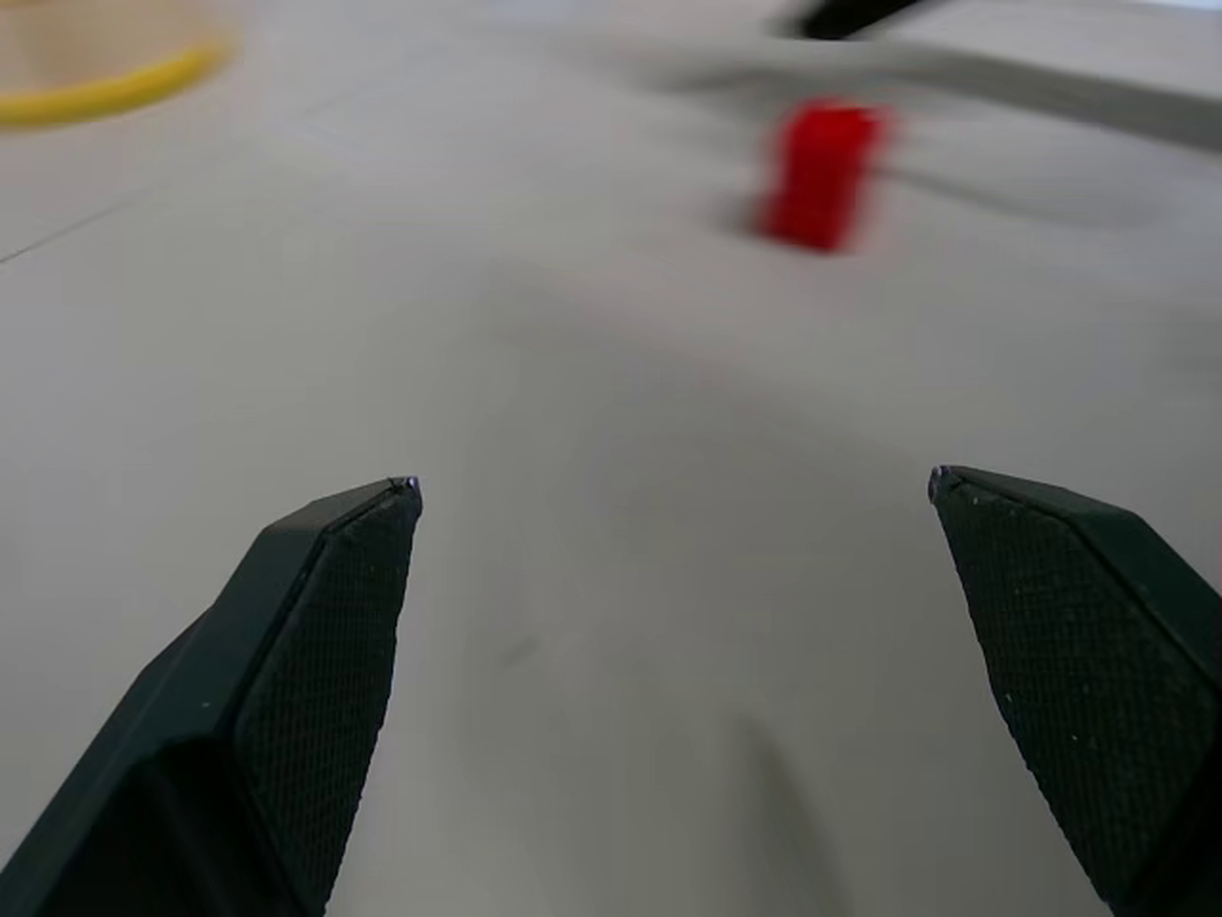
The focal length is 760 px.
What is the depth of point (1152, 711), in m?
0.06
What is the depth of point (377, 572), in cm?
8.6
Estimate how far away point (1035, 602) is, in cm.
7.8
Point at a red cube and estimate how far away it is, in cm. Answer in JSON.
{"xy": [825, 172], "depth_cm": 23.9}
